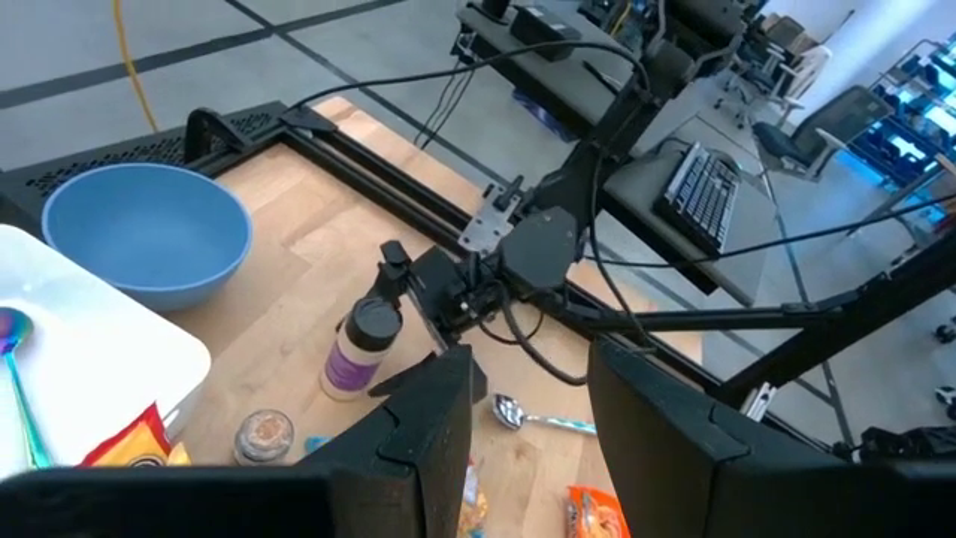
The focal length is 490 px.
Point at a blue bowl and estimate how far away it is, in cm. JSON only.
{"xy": [144, 221], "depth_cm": 45.7}
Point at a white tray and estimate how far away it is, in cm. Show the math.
Position in the image: (108, 359)
Opposite edges: (35, 415), (114, 288)
Size in the image = √((114 − 35)² + (415 − 288)²) = 150 px
True size ≈ 10.7 cm
Distance from the camera = focal length × true size / size in the image = 490 × 10.7 / 150 = 35.0 cm
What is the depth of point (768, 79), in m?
4.53
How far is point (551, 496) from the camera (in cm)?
50.1
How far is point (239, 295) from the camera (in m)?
0.49
